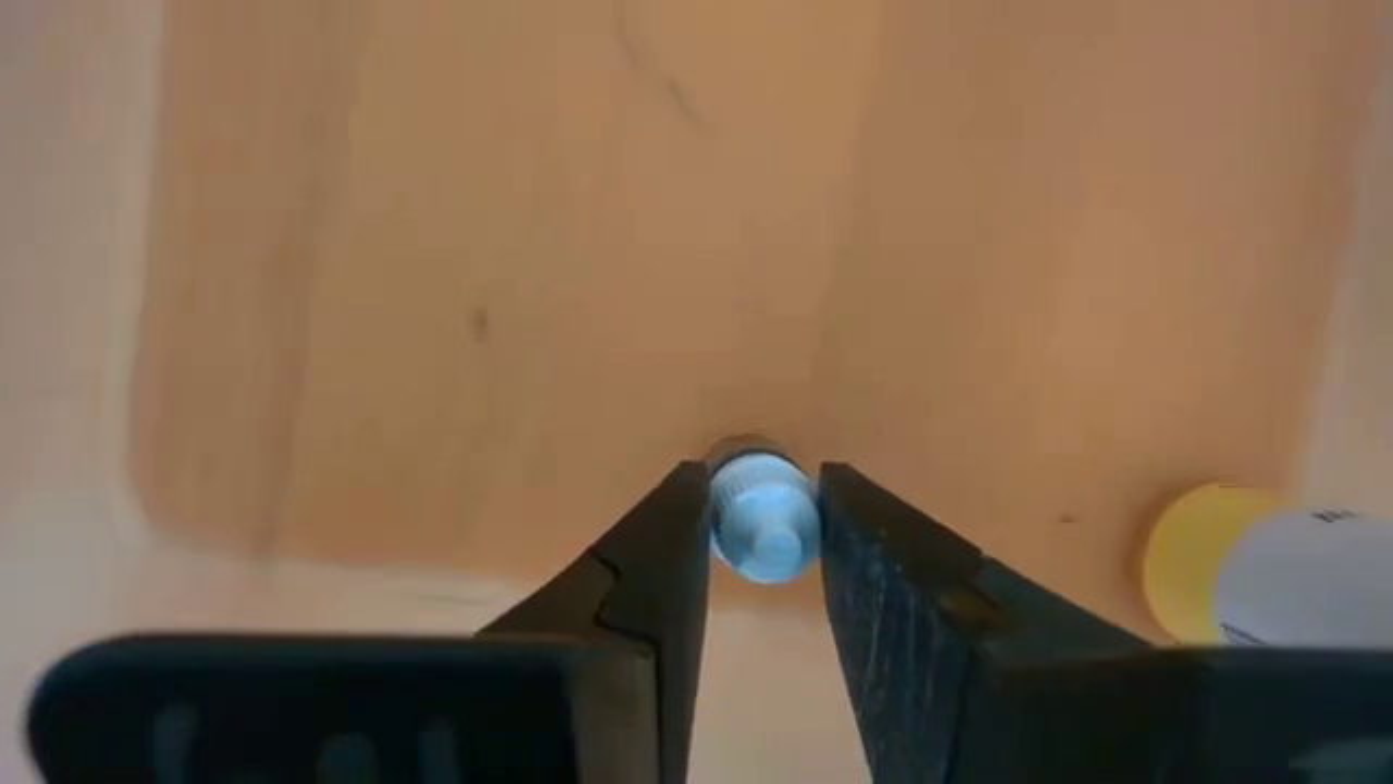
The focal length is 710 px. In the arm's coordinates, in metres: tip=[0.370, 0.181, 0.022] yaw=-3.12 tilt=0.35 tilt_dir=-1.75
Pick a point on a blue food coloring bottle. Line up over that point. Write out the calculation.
Blue food coloring bottle: at (760, 525)
Going straight down, the gripper lands at: (765, 512)
Offset right in the picture: about -0.002 m
Offset up in the picture: about 0.000 m
Picture right, in the arm's axes = (cos(yaw), sin(yaw)) = (cos(-3.12), sin(-3.12)) = (-1.000, -0.022)
Picture up, in the arm's axes = (-sin(yaw), cos(yaw)) = (0.022, -1.000)
Move = offset right * picture right + offset up * picture up = -0.002 * (-1.000, -0.022) + 0.000 * (0.022, -1.000) = (0.002, 0.000) m
New position = tip + move = (0.370, 0.181) + (0.002, 0.000) = (0.372, 0.181) m
Distance to move = sqrt(0.002^2 + 0.000^2) = 0.002 m
Lined up to begin with (within 0.02 m)? 0.002 < 0.02, so yes
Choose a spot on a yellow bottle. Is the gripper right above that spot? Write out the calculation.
Yellow bottle: at (1204, 562)
Going straight down, the gripper lands at: (765, 512)
Offset right in the picture: about 0.083 m
Offset up in the picture: about -0.013 m
Picture right, in the arm's axes = (cos(yaw), sin(yaw)) = (cos(-3.12), sin(-3.12)) = (-1.000, -0.022)
Picture up, in the arm's axes = (-sin(yaw), cos(yaw)) = (0.022, -1.000)
Move = offset right * picture right + offset up * picture up = 0.083 * (-1.000, -0.022) + (-0.013) * (0.022, -1.000) = (-0.083, 0.011) m
New position = tip + move = (0.370, 0.181) + (-0.083, 0.011) = (0.287, 0.192) m
Distance to move = sqrt((-0.083)^2 + 0.011^2) = 0.084 m
Lined up (within 0.02 m)? 0.084 >= 0.02, so no
